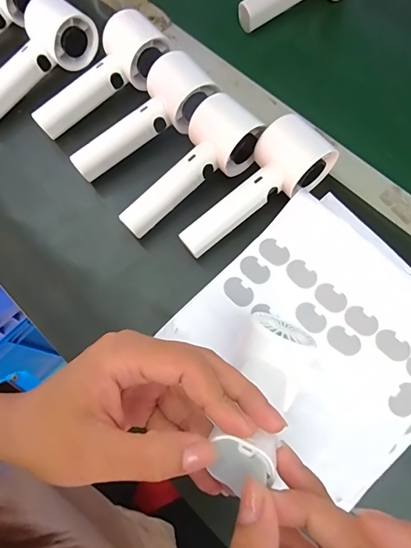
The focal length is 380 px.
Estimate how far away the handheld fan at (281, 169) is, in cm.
34.4
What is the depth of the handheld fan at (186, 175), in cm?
36.1
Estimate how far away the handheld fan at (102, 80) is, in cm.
39.8
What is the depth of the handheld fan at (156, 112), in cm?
38.0
